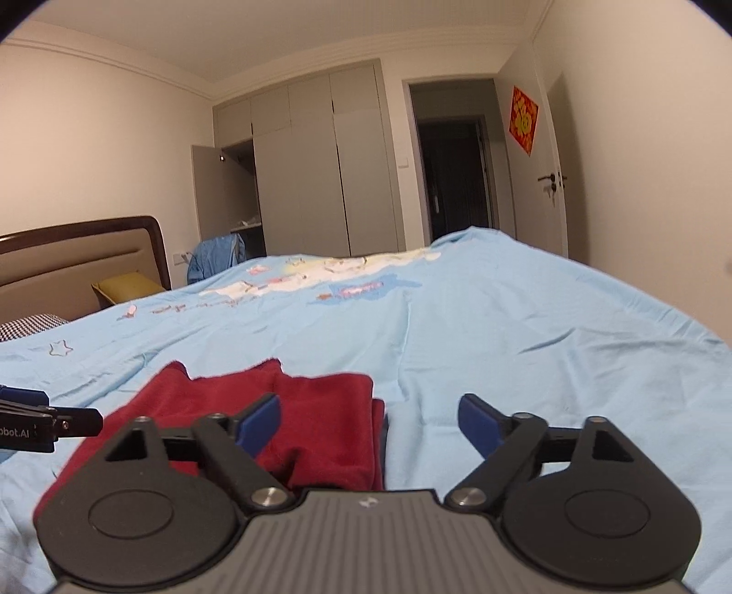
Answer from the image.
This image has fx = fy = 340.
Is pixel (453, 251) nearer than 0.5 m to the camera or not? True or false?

False.

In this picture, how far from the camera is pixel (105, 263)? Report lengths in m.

1.61

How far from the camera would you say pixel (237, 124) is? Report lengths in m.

2.92

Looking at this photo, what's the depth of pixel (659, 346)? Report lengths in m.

0.29

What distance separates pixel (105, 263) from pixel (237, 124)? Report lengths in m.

2.14

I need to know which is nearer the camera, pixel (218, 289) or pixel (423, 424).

pixel (423, 424)

